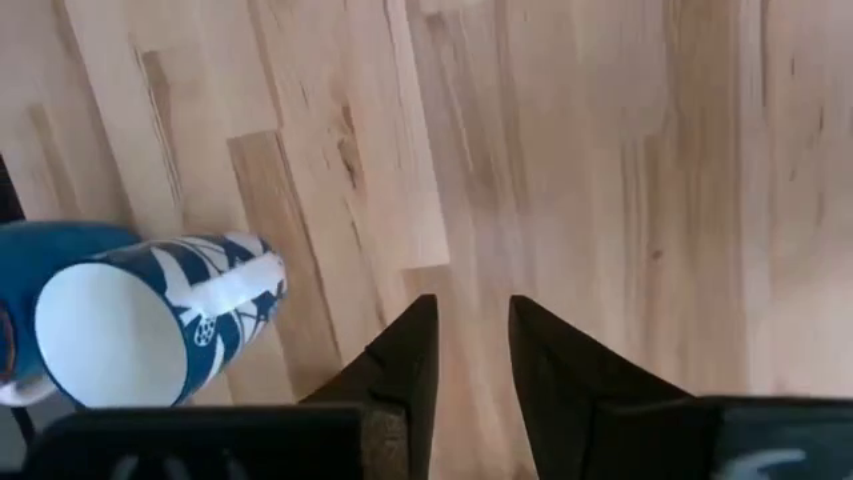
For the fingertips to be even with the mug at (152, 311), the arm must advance 70 mm.
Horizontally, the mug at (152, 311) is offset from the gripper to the left.
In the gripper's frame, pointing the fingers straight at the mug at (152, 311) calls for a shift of 136 mm to the left and 40 mm down.
